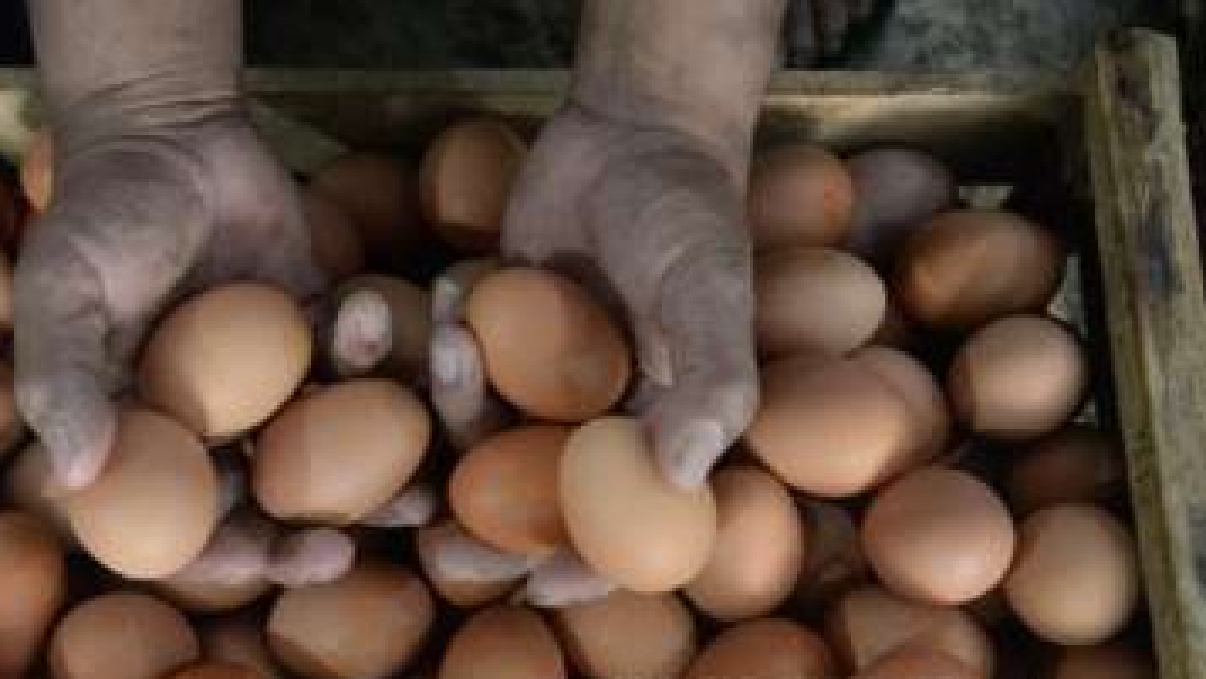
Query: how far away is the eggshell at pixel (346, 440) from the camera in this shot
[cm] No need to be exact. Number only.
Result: 91
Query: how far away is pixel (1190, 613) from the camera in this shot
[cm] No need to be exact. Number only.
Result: 89
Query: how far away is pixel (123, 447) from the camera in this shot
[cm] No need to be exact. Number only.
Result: 89
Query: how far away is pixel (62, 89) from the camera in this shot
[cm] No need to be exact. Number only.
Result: 99
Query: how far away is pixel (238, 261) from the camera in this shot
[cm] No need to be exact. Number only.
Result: 98
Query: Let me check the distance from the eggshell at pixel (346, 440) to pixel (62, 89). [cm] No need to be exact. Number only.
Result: 18
